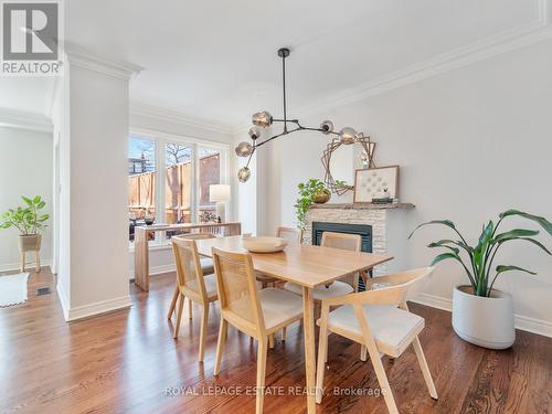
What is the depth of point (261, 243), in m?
2.184
